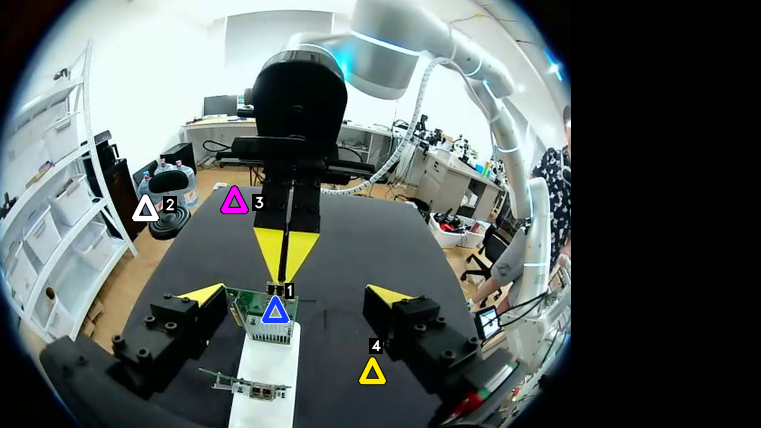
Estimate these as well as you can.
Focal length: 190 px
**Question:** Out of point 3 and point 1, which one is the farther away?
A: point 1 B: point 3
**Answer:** B: point 3

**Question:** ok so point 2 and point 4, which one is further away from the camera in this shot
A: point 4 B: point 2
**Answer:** B: point 2

